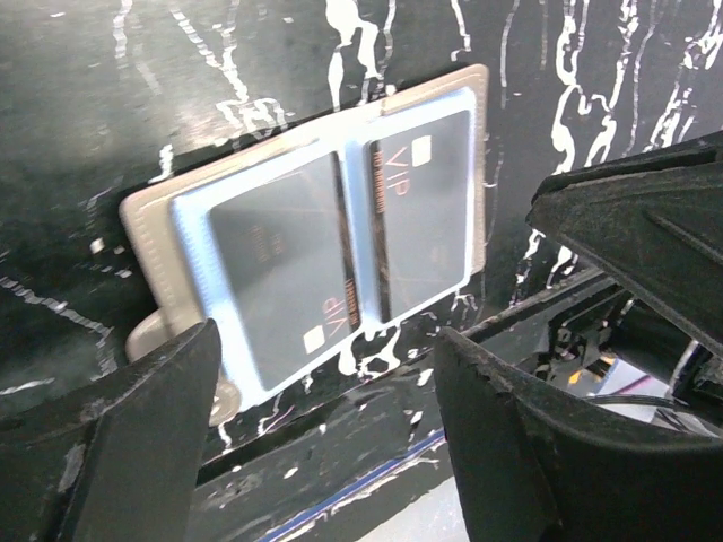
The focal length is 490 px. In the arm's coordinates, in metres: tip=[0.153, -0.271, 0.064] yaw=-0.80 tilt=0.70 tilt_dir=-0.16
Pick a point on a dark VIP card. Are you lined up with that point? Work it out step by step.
Dark VIP card: at (280, 230)
Spot straight below the gripper: (264, 284)
Offset right in the image ≈ 0.008 m
Offset up in the image ≈ 0.019 m
Image right, in the arm's axes = (cos(yaw), sin(yaw)) = (cos(-0.80), sin(-0.80)) = (0.697, -0.717)
Image up, in the arm's axes = (-sin(yaw), cos(yaw)) = (0.717, 0.697)
Move = offset right · image right + offset up · image up = 0.008 · (0.697, -0.717) + 0.019 · (0.717, 0.697) = (0.019, 0.008) m
Target = tip + move = (0.153, -0.271) + (0.019, 0.008) = (0.172, -0.263) m
Length of the move = √(0.019² + 0.008²) = 0.021 m
Lined up (within 0.02 m)? 0.021 ≥ 0.02, so no
